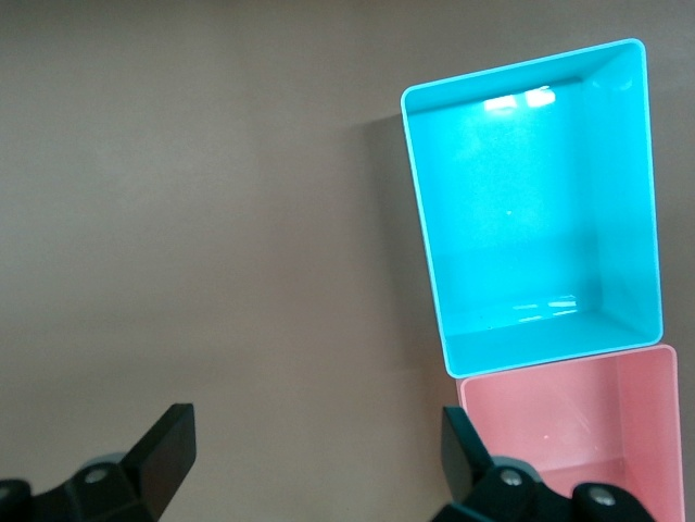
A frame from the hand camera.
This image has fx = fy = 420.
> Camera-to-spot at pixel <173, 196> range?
0.546 metres
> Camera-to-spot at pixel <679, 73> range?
0.498 metres
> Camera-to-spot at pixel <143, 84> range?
0.522 metres
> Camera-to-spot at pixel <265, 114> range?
0.524 metres
